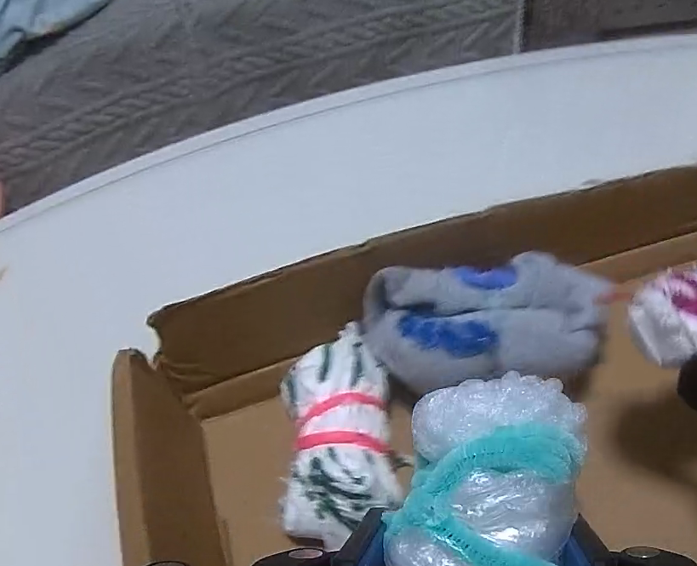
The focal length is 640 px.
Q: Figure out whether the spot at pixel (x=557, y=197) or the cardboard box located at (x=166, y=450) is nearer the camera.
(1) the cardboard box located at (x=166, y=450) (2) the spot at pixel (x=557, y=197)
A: 1
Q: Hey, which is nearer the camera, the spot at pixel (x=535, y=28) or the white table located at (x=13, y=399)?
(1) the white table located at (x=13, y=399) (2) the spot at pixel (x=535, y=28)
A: 1
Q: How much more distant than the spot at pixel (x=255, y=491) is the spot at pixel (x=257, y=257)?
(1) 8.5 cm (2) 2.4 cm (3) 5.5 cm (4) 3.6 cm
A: 1
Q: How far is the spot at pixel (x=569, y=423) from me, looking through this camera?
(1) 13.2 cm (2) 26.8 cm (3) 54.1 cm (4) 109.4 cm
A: 1
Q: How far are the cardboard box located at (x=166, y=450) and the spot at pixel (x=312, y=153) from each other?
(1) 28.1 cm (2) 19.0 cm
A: 2
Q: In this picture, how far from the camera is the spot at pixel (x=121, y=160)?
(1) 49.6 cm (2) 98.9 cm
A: 2
